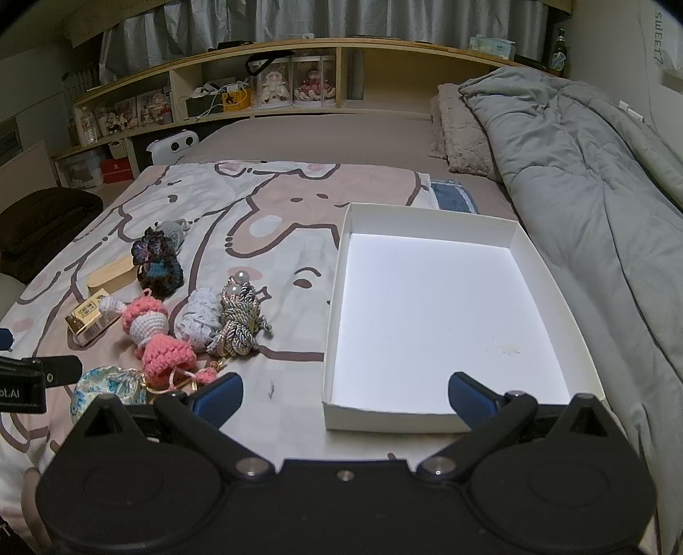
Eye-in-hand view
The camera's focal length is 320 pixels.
Prompt: The spot at pixel (252, 359) vs the spot at pixel (430, 177), which is nearer the lens?
Response: the spot at pixel (252, 359)

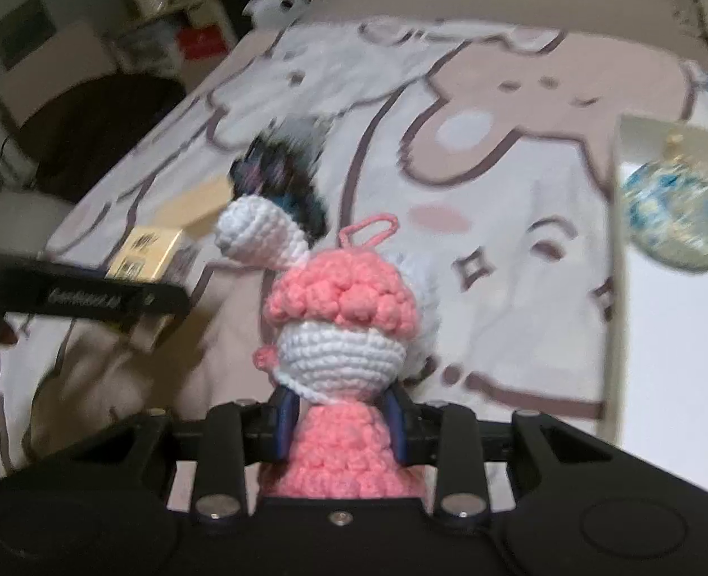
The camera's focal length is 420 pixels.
Prompt: The spot at pixel (648, 442) vs the spot at pixel (20, 394), which is nearer the lens?
Response: the spot at pixel (648, 442)

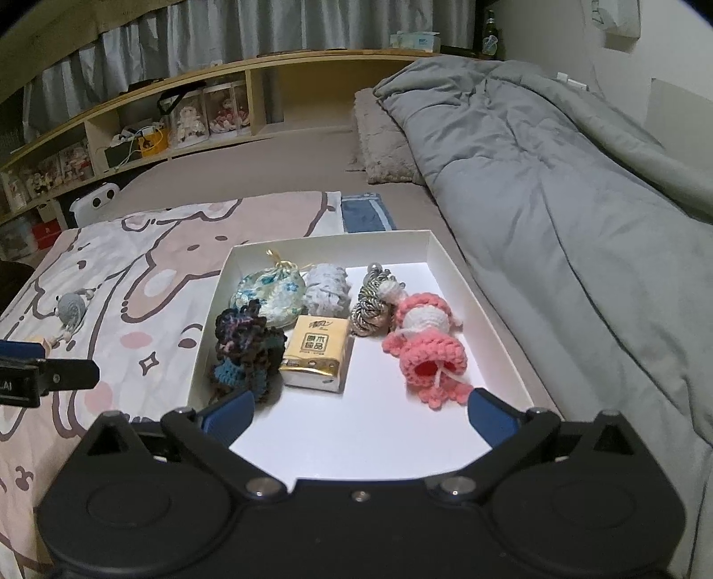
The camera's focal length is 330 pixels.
Prompt: The spot at pixel (509, 544) vs the spot at pixel (150, 103), which is nearer the lens?
Response: the spot at pixel (509, 544)

